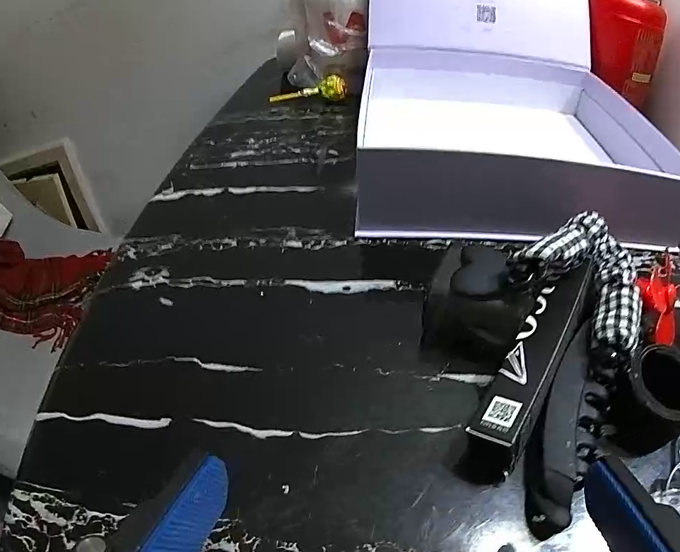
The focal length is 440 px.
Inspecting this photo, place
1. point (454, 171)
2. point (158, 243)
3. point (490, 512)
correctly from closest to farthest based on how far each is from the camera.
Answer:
point (490, 512)
point (454, 171)
point (158, 243)

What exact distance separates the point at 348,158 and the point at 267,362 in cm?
19.1

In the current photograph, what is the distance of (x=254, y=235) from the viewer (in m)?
0.268

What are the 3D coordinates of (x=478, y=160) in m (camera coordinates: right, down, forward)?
(0.071, -0.063, 0.216)

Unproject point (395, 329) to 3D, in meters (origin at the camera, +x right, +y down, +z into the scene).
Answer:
(0.026, 0.026, 0.205)

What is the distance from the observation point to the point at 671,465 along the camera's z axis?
0.443ft

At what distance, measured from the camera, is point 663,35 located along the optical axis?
31.9 centimetres

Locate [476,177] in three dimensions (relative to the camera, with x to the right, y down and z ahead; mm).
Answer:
(72, -55, 224)

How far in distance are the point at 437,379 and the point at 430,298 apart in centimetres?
3.6

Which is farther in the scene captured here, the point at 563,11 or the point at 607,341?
the point at 563,11

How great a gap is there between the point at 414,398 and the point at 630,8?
17.10 inches

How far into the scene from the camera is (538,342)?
0.525 ft

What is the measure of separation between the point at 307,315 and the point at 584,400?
13.6 centimetres

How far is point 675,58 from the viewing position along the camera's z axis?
0.315 metres

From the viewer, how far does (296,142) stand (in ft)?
1.182

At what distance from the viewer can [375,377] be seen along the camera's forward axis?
187 millimetres

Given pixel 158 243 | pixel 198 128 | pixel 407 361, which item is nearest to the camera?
pixel 407 361

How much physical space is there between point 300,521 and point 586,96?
0.438 meters

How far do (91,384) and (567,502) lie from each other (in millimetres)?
225

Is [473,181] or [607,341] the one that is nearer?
[607,341]

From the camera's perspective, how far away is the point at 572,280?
0.182 meters

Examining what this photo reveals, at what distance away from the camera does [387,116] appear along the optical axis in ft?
1.239

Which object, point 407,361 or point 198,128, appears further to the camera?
point 198,128
